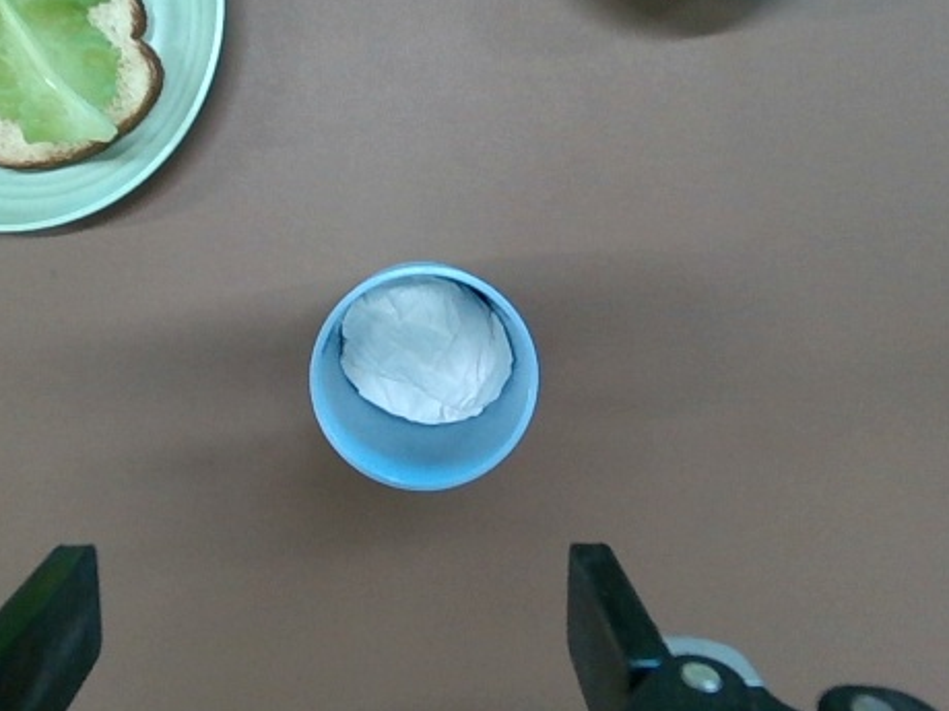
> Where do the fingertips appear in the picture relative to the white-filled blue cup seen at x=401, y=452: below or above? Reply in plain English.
The fingertips appear below the white-filled blue cup seen at x=401, y=452 in the picture.
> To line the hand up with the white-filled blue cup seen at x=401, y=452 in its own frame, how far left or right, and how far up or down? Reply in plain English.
In the gripper's frame, pointing the fingers straight at the white-filled blue cup seen at x=401, y=452 calls for a shift of 1.6 cm right and 2.4 cm down.
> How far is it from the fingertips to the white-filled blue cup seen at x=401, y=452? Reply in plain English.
The straight-line distance between the gripper tips and the white-filled blue cup seen at x=401, y=452 is 14.4 cm.
